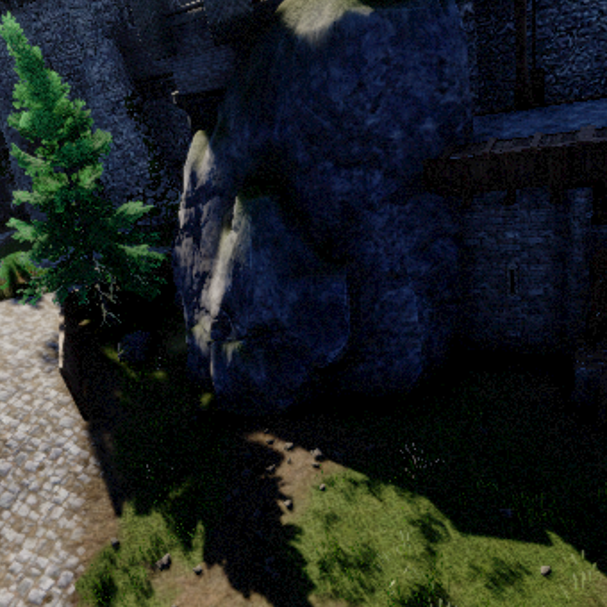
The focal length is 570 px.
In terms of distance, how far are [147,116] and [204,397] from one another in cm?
2162

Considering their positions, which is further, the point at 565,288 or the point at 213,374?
the point at 213,374

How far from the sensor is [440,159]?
15373 mm

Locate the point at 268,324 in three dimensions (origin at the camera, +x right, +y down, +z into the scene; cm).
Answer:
(-108, 61, 1625)

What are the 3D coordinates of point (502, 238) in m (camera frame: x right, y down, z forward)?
(4.98, -1.63, 15.81)

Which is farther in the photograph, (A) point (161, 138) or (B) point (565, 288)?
(A) point (161, 138)

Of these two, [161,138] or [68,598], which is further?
[161,138]

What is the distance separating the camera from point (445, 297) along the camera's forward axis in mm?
16821

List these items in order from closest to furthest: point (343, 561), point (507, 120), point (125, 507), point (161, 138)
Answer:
point (343, 561)
point (125, 507)
point (507, 120)
point (161, 138)

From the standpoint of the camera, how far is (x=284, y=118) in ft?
55.1

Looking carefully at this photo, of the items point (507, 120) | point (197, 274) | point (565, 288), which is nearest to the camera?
point (565, 288)

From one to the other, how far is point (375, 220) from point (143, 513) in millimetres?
9894

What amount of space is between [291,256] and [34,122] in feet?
31.2

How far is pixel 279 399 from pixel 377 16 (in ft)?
34.0

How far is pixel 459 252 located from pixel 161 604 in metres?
11.6

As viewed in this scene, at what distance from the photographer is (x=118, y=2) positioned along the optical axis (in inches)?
1265

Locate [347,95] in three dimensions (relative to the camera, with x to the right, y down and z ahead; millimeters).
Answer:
(1029, -5471, 15798)

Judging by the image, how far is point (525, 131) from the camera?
15749 millimetres

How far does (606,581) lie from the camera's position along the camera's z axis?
10.9 metres

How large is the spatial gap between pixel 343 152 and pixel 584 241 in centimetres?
628

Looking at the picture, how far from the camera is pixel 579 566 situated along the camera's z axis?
11.2m

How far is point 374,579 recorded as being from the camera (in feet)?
37.9

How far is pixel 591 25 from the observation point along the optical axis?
1893cm
